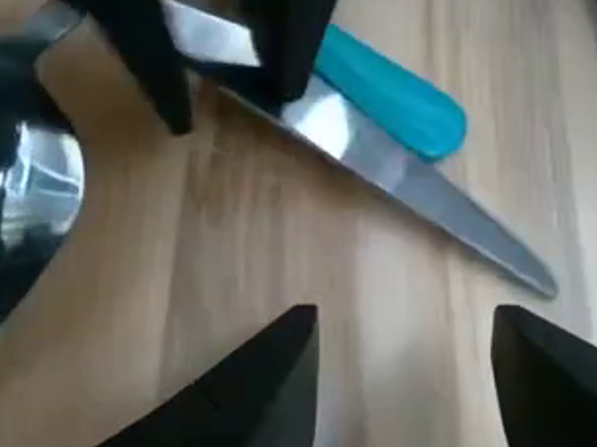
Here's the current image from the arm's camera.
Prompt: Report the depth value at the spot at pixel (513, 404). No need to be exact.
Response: 9 centimeters

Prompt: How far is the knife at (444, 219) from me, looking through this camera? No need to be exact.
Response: 13 centimeters

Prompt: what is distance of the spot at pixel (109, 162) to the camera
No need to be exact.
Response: 12 centimeters

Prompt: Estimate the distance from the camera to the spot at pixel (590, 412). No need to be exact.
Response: 7 centimeters

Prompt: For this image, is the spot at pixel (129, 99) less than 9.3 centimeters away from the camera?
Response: no

